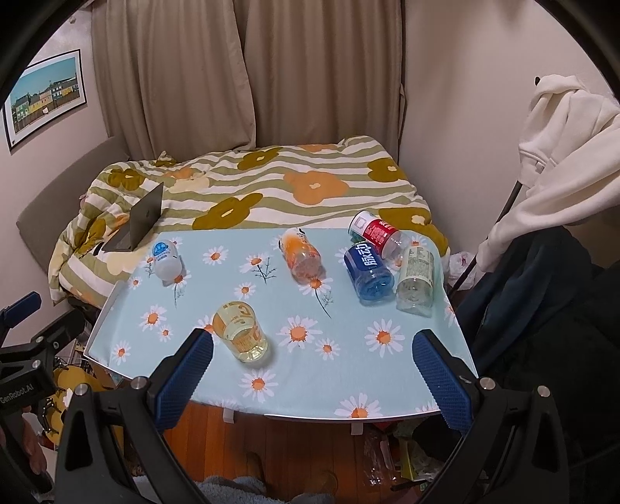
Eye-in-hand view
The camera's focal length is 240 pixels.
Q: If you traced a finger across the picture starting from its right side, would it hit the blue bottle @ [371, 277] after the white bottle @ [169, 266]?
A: No
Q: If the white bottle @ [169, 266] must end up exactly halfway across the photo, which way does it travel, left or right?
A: Right
